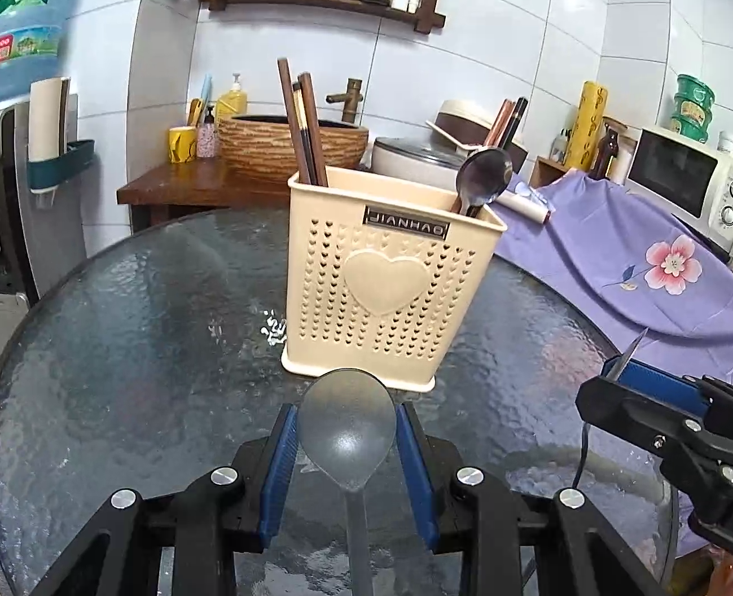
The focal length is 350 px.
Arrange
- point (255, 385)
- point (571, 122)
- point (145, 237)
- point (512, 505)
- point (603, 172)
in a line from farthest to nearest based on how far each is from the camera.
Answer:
point (571, 122)
point (603, 172)
point (145, 237)
point (255, 385)
point (512, 505)

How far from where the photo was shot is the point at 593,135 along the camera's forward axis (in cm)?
94.0

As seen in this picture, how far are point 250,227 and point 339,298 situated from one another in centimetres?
34.4

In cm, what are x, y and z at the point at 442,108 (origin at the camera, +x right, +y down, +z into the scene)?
(24.0, -59.4, 95.1)

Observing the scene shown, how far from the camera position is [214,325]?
0.312 m

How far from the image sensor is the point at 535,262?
0.747 m

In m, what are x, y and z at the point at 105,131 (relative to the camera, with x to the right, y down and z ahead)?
(-0.618, -0.421, 0.588)

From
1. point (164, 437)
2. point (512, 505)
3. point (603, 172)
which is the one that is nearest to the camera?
point (512, 505)

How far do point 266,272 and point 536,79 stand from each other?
125.6 centimetres

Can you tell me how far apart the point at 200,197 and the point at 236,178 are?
0.402ft

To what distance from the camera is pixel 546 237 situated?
0.745 metres

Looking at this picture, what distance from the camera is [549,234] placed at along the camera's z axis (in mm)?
743

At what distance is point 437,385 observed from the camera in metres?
0.303

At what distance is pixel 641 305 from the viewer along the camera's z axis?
2.002ft

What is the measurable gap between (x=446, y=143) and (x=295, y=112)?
80.2 cm

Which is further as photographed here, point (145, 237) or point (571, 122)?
point (571, 122)

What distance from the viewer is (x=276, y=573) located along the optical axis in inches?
5.63

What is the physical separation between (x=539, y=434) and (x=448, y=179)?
611 millimetres

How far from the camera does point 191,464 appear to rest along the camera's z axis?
18.8 centimetres

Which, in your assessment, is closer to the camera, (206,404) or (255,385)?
(206,404)

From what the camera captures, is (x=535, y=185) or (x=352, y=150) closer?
(x=352, y=150)

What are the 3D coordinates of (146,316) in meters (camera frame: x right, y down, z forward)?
(-0.222, 0.016, 0.300)

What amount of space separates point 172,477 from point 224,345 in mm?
137
